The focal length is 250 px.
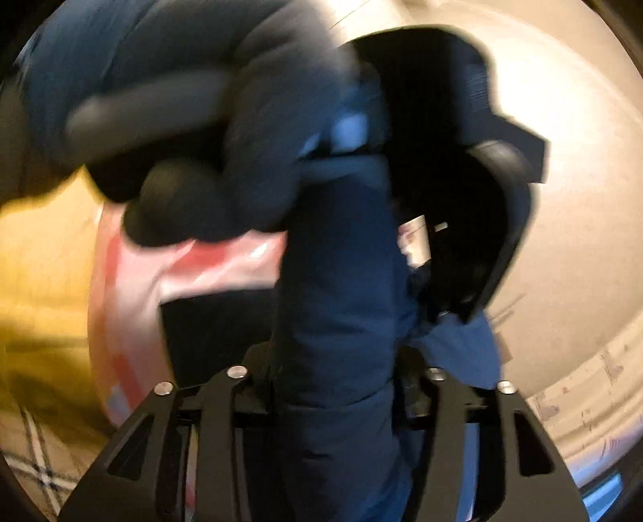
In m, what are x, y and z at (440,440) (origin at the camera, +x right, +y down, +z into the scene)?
(0.030, 0.045, 0.047)

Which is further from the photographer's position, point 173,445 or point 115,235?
point 115,235

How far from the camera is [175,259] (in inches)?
10.78

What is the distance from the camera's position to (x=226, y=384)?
0.069 meters

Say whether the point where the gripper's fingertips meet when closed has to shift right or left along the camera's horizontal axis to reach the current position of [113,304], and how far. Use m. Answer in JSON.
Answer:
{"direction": "left", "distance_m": 0.266}

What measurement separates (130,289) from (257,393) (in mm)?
278

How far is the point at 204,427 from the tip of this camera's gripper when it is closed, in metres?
0.086

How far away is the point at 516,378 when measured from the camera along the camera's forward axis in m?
0.919

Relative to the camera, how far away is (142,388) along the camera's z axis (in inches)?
7.65

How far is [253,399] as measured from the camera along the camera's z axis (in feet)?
0.226

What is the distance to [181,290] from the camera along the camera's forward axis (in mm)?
254

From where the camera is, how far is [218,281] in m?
0.268

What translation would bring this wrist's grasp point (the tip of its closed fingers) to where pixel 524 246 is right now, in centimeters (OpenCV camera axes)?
(105.2, -13.9, 85.8)

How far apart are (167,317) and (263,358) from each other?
0.177 meters

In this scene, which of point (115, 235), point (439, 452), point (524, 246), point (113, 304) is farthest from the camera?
point (524, 246)

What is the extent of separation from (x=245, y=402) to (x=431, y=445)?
56mm

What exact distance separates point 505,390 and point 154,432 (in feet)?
0.357

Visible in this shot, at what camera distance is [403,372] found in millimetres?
82

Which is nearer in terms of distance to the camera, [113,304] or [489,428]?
[489,428]

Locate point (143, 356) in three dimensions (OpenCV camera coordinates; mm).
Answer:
(-203, 102, 212)

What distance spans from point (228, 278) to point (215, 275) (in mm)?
17

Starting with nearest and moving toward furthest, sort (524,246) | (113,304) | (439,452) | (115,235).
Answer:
(439,452) < (113,304) < (115,235) < (524,246)

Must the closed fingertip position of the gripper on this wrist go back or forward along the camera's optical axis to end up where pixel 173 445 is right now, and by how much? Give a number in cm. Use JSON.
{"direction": "back", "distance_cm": 8.2}

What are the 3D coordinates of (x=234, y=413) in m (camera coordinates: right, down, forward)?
(-0.027, 0.044, 0.061)

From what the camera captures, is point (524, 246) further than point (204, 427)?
Yes

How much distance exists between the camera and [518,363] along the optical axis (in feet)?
3.052
